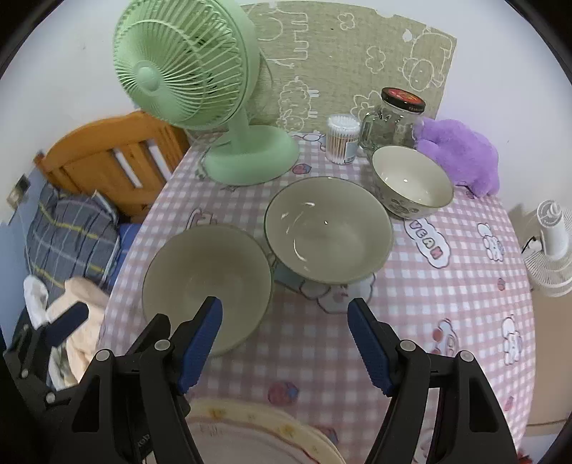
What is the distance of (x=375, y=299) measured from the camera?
23.4 cm

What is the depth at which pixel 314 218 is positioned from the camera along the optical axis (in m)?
0.25

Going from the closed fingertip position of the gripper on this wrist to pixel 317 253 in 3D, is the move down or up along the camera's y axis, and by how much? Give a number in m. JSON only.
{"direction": "up", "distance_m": 0.027}

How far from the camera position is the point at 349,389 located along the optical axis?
7.27 inches

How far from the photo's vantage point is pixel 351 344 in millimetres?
210

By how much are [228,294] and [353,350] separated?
0.470 feet

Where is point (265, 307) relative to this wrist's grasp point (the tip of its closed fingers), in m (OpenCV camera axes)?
(-0.016, 0.012, 0.037)

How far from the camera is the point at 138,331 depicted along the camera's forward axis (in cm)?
22.2

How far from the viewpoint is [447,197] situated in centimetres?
22.6

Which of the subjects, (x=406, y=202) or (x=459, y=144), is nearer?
(x=406, y=202)

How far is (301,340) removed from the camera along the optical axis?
0.22 metres

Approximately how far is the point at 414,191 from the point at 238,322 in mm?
296

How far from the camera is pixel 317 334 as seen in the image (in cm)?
21.9

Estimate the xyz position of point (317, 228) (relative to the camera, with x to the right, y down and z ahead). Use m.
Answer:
(0.038, -0.018, 0.250)

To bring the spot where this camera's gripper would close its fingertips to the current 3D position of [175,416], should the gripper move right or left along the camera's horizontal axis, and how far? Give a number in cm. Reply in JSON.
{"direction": "left", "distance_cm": 3.2}

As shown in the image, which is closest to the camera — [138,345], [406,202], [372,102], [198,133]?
[138,345]

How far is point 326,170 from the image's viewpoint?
1.146 feet

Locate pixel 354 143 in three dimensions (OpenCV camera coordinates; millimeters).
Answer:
(114, -165, 318)

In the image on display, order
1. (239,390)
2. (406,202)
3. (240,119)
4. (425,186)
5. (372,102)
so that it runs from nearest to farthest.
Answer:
1. (239,390)
2. (406,202)
3. (425,186)
4. (240,119)
5. (372,102)

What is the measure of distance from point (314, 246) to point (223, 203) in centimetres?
16.0

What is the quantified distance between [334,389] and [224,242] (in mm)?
188

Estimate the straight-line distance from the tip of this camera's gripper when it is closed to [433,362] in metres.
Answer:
0.09

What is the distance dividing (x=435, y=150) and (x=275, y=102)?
1.040 ft

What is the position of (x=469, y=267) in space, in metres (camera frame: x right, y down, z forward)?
(0.275, 0.035, 0.241)

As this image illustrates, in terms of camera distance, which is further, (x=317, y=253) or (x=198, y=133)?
(x=198, y=133)

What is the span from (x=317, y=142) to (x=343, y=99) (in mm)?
104
